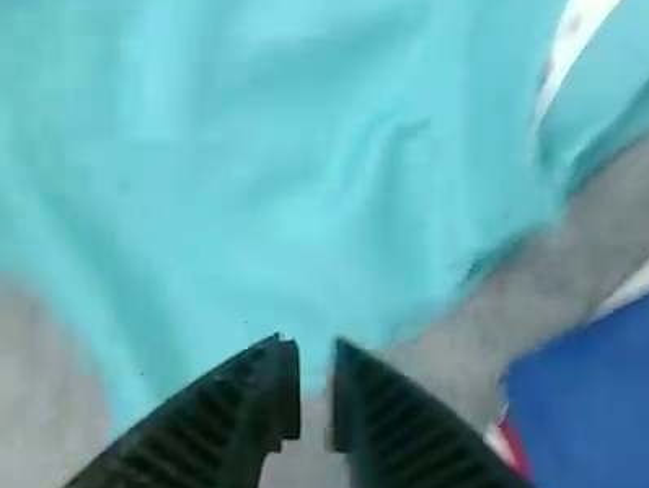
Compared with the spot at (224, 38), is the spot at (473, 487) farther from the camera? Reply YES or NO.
NO
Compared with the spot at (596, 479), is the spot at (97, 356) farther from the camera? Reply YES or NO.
YES
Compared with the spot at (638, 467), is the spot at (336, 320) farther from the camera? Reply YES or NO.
YES
